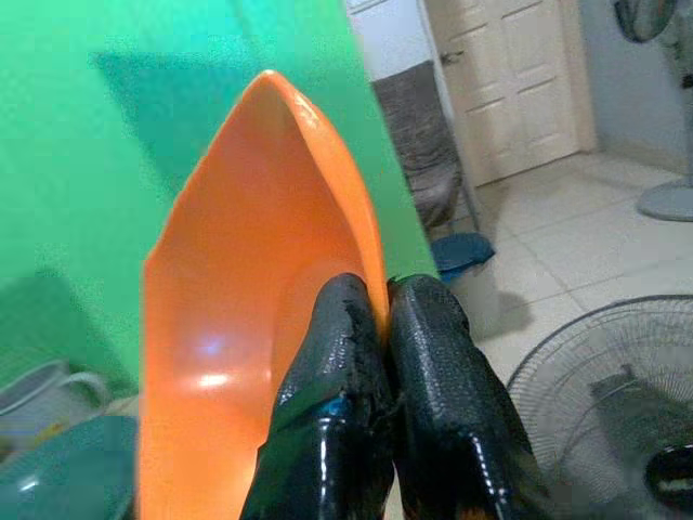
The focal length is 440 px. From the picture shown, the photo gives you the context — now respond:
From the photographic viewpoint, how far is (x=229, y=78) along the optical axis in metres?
0.44

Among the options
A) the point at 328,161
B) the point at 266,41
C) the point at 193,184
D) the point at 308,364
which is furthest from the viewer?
the point at 266,41

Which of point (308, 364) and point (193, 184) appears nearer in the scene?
point (308, 364)

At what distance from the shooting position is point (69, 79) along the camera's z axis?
44.8cm

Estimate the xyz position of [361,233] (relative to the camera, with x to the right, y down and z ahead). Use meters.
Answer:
(0.003, -0.004, 0.086)

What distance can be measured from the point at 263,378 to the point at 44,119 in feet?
1.43

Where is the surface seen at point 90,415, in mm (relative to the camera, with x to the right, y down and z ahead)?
(-305, 191, 520)

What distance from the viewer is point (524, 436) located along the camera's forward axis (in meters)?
0.06

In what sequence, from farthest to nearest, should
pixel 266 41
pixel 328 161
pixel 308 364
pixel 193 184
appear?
pixel 266 41 > pixel 193 184 > pixel 328 161 > pixel 308 364

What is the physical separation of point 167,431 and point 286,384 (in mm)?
167

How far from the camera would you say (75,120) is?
465 millimetres

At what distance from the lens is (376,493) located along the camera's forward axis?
2.41 inches

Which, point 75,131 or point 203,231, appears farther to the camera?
point 75,131

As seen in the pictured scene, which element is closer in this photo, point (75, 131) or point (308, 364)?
point (308, 364)

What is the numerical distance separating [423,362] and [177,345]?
0.606 ft

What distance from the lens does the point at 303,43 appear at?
0.43m

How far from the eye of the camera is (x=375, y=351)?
0.07 m

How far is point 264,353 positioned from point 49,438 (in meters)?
0.43

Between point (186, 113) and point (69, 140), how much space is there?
137mm

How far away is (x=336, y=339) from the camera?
68mm

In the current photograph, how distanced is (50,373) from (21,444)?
85 mm

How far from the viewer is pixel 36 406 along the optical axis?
1.615ft

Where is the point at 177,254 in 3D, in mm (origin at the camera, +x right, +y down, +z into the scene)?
(-82, 0, 211)
